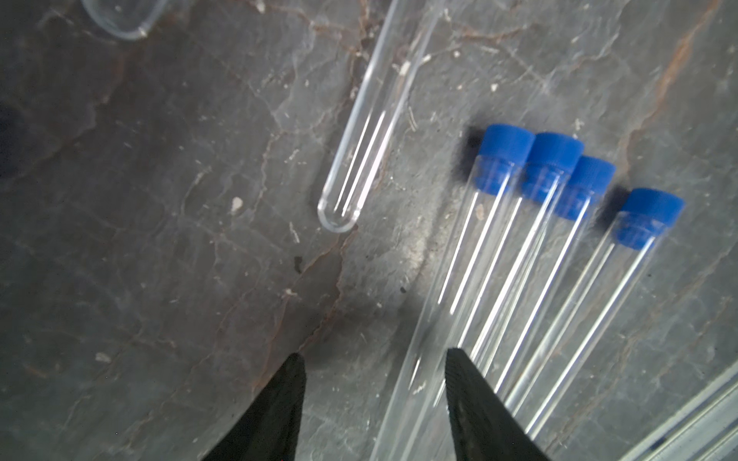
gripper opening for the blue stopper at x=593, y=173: 1.3 cm.
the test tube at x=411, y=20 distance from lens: 8.2 cm.
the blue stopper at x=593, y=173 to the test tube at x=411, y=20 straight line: 7.7 cm.
